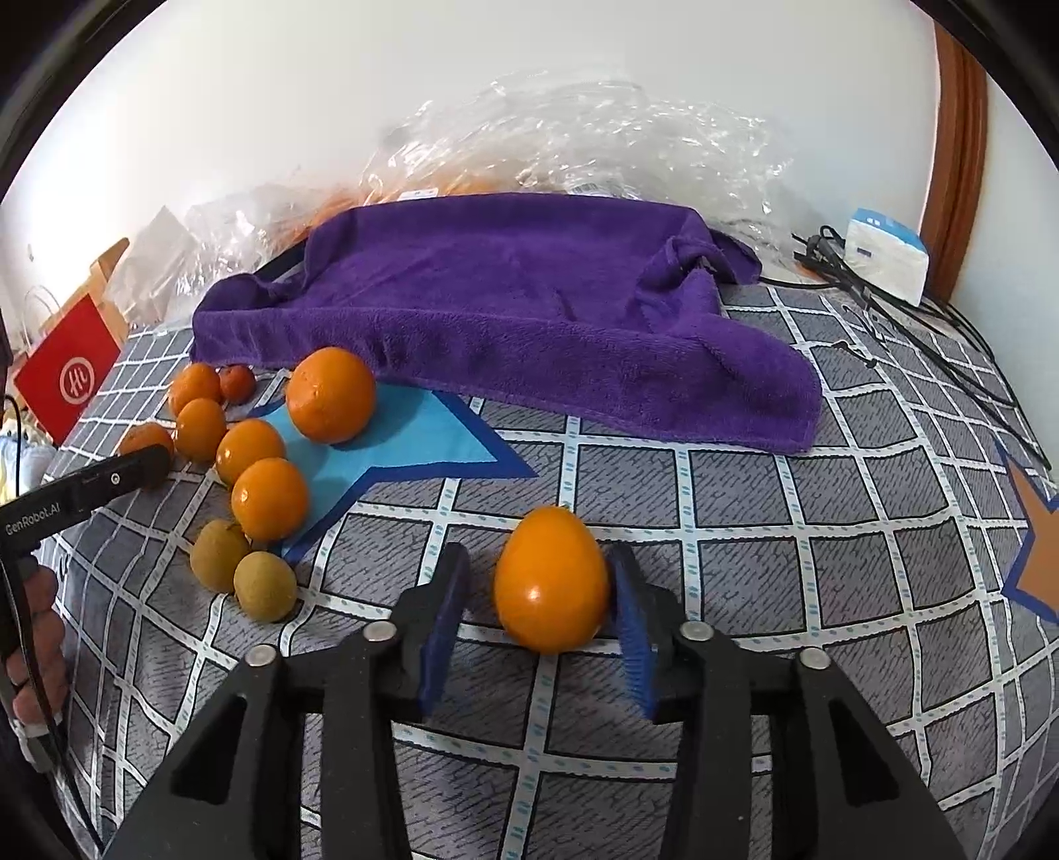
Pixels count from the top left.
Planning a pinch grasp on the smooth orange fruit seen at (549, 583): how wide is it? Just about 3 centimetres.
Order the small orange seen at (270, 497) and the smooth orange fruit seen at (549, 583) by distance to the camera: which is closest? The smooth orange fruit, I think.
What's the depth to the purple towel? About 22 centimetres from the camera.
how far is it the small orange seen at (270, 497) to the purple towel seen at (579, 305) Looks like 18 centimetres.
